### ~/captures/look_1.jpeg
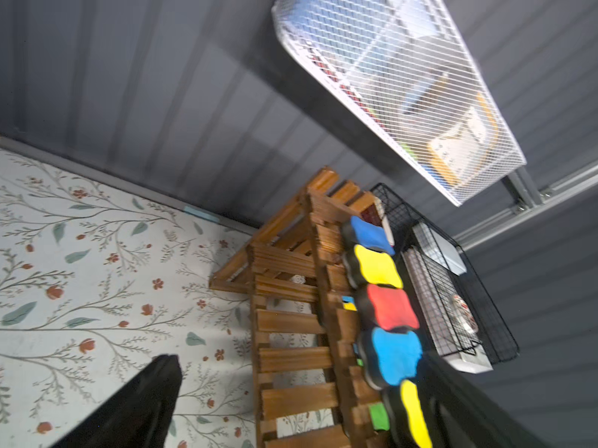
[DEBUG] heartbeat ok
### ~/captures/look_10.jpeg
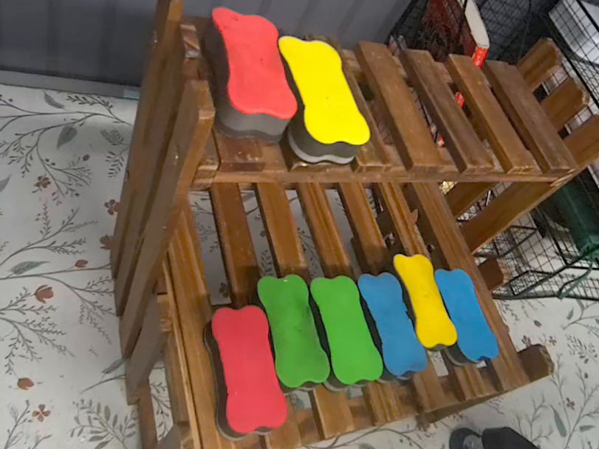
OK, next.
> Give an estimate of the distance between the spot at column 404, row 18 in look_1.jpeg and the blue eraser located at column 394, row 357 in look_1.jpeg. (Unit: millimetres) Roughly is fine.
298
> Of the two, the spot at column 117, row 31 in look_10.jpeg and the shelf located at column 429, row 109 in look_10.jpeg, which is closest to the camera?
shelf located at column 429, row 109 in look_10.jpeg
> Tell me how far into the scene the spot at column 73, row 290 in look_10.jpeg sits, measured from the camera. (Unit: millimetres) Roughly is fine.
440
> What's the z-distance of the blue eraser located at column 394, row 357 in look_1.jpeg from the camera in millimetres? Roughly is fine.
197
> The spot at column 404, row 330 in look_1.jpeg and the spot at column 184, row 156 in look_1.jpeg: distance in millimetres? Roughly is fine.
420
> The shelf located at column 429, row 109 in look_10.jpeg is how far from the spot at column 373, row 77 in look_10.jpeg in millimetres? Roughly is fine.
45
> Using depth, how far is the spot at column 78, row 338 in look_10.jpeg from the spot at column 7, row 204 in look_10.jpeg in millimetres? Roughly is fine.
142
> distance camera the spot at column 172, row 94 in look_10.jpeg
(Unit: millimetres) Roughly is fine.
235
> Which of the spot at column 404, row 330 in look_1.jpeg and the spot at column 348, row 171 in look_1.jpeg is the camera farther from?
spot at column 348, row 171 in look_1.jpeg
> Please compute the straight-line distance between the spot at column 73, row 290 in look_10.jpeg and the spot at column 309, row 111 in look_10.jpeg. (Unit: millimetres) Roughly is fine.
309
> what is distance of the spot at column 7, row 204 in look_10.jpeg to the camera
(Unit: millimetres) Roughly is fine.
453
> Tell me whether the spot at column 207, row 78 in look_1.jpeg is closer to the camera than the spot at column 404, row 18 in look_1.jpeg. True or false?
False.
